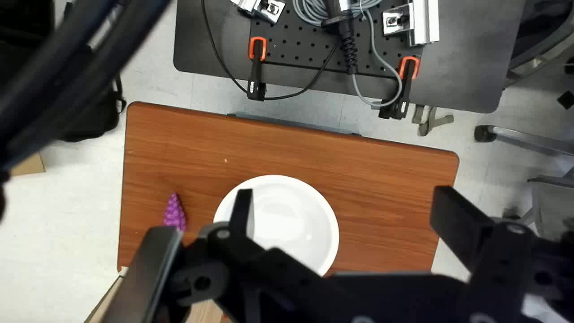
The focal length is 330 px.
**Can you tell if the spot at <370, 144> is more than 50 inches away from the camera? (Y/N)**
N

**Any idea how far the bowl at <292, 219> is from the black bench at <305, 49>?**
12 inches

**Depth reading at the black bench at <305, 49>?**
21 inches

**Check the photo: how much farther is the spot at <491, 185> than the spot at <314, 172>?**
28 inches

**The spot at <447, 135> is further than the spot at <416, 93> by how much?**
28 inches

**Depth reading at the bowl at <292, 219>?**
24 inches

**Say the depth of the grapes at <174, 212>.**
23 inches

